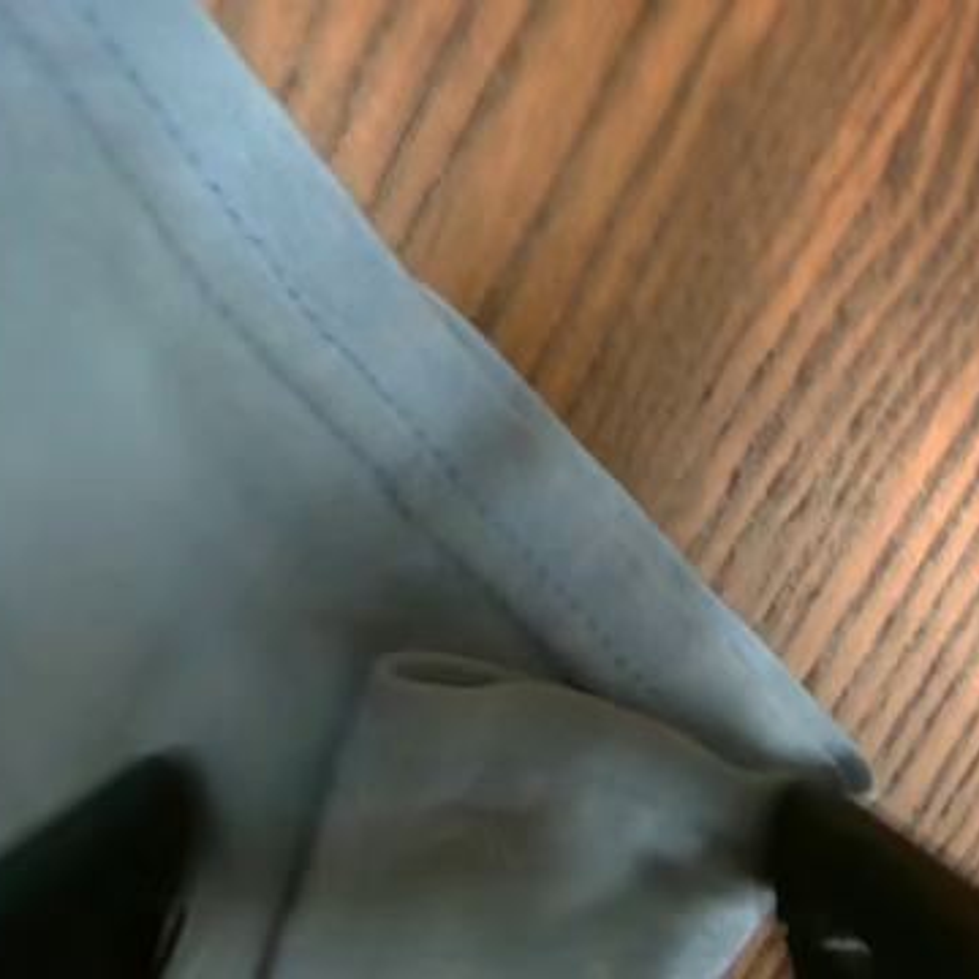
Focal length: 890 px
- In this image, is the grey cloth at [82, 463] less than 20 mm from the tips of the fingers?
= no
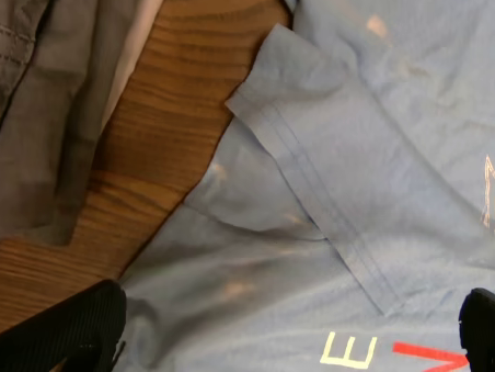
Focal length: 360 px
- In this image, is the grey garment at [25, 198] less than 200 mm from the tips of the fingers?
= yes
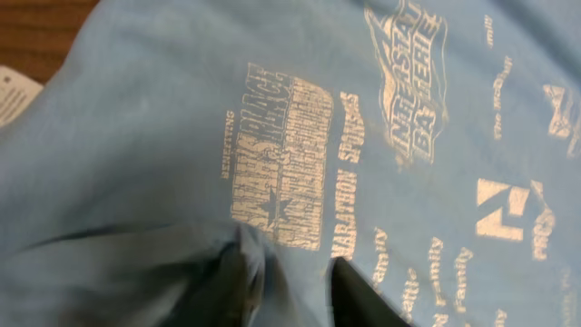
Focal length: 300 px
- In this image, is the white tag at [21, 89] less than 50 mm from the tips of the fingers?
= no
